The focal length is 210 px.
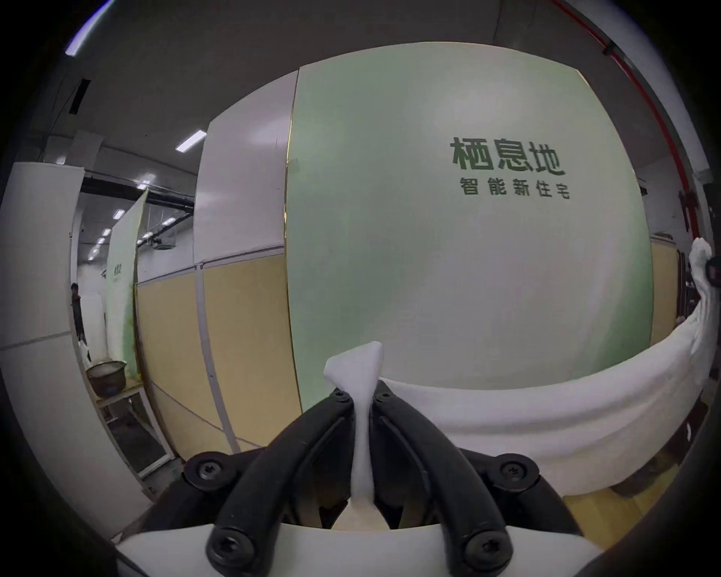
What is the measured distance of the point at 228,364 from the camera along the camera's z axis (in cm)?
58.9

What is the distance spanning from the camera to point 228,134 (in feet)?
1.95

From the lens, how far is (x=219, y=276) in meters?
0.58

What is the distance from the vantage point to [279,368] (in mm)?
528

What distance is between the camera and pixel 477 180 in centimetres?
38.6

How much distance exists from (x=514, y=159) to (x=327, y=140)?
1.549ft

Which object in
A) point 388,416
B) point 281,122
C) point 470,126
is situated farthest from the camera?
point 281,122

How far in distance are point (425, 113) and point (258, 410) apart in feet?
3.20

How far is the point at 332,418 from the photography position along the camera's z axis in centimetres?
7.4

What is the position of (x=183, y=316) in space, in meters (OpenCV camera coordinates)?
(-0.719, 0.110, 0.668)

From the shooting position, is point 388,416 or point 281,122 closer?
point 388,416

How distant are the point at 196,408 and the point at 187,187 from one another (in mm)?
6604

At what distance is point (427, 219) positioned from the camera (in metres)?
0.42

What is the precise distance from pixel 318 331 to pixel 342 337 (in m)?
0.06

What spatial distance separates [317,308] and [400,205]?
0.30 metres

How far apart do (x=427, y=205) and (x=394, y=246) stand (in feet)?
0.38

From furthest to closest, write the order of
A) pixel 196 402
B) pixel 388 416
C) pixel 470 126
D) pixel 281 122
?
pixel 196 402 > pixel 281 122 > pixel 470 126 > pixel 388 416

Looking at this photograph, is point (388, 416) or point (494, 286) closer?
point (388, 416)

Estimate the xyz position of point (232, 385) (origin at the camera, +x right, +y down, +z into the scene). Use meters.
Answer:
(-0.433, 0.325, 0.592)

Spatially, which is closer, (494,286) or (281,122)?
(494,286)

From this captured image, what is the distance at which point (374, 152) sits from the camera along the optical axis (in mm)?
443

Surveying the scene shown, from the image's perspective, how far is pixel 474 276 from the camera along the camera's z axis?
399 mm

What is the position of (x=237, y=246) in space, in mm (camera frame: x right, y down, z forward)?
(-367, -128, 563)
